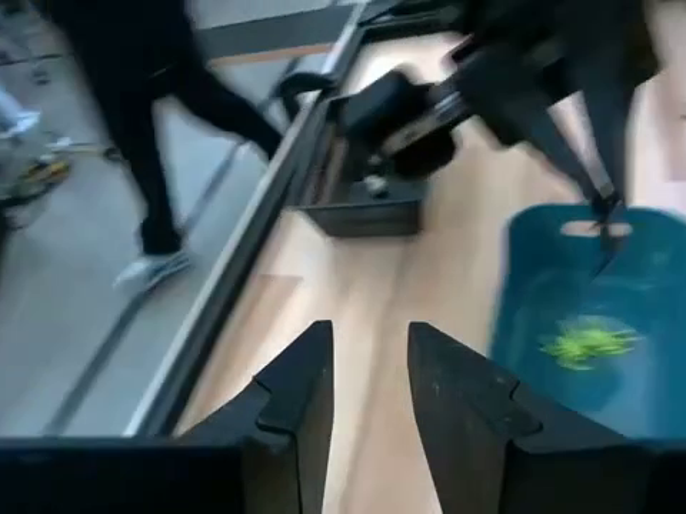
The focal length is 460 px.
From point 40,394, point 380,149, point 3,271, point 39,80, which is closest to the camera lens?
point 380,149

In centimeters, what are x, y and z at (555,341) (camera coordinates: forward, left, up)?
(29.1, -13.2, -5.3)

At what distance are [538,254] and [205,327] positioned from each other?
252 millimetres

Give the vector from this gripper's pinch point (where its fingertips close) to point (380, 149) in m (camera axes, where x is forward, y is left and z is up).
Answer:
(0.131, -0.012, 0.076)

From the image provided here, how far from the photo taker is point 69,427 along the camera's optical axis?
4.599 ft

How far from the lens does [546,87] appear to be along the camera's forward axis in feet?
0.677

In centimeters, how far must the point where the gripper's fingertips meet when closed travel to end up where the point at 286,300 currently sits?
27.5

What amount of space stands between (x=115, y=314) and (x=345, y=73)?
1.456 meters

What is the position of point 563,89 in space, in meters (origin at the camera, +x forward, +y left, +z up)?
(0.206, -0.097, 0.074)

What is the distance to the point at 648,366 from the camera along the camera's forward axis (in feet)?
0.876

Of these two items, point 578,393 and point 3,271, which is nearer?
point 578,393

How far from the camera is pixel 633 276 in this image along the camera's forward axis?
296 mm

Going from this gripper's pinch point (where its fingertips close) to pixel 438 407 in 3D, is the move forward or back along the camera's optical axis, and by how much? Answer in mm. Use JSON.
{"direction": "back", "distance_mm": 25}

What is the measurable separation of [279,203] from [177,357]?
6.81 inches

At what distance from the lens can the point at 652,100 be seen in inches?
16.08

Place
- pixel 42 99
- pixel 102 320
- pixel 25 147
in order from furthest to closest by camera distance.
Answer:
pixel 42 99, pixel 25 147, pixel 102 320

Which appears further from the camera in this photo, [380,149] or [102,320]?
[102,320]

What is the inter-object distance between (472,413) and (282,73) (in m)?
2.715

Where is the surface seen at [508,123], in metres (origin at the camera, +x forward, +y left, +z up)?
(0.196, -0.069, 0.056)

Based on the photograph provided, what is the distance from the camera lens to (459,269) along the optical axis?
352mm

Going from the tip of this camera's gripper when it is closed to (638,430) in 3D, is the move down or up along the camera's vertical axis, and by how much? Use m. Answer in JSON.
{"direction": "down", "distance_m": 0.072}

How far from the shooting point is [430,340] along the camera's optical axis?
0.309 ft

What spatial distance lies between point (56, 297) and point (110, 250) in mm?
280

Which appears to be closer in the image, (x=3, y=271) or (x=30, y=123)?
(x=3, y=271)

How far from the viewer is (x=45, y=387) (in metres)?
1.541

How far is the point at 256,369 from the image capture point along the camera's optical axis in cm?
34.4

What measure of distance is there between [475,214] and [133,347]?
146.3cm
